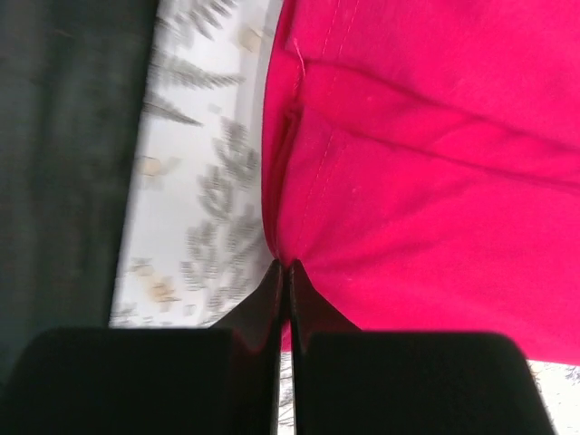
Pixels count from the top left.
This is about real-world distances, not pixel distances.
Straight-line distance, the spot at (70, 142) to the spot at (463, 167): 7 inches.
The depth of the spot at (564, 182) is 7 inches.
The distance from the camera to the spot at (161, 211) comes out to 7 inches.
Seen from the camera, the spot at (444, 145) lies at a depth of 7 inches.
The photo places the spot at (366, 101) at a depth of 6 inches.
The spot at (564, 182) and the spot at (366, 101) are 4 inches apart.
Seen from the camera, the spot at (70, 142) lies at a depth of 6 inches.
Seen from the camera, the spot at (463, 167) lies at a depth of 7 inches.
